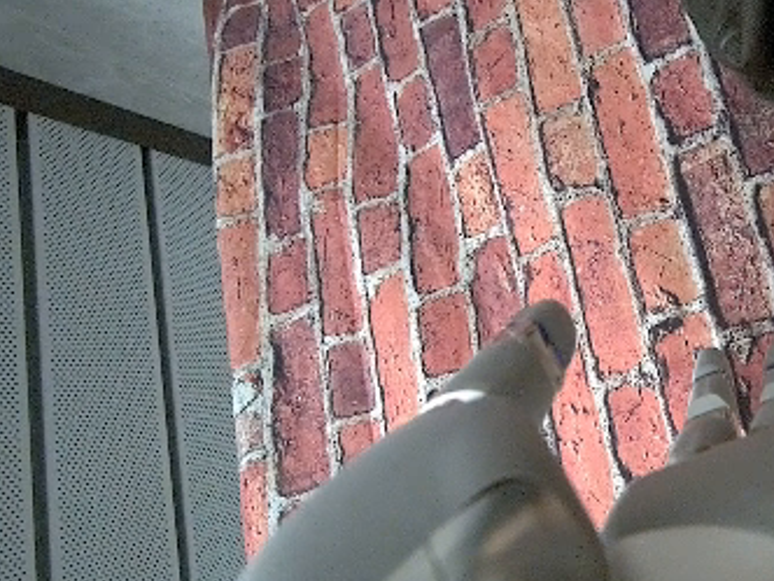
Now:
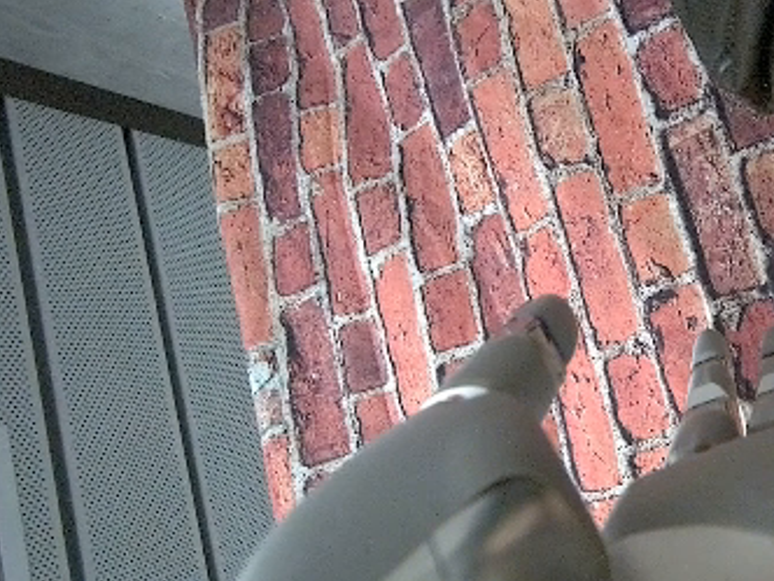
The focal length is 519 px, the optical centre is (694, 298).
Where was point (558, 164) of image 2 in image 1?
[567, 187]
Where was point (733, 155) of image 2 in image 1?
[747, 181]
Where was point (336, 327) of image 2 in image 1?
[326, 348]
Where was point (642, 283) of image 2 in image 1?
[648, 311]
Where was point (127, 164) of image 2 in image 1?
[142, 183]
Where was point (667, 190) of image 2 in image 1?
[678, 215]
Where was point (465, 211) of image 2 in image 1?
[468, 233]
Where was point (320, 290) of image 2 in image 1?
[312, 309]
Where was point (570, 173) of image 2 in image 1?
[579, 196]
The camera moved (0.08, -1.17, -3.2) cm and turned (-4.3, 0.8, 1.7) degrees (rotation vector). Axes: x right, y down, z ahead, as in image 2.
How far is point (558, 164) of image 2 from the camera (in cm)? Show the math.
Match in image 1: (567, 187)
Lens distortion: small, but non-square pixels can throw off triangulation
Depth: about 59.1 cm
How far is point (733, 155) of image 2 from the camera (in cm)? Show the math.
Match in image 1: (747, 181)
Lens distortion: small, but non-square pixels can throw off triangulation
Depth: about 54.0 cm
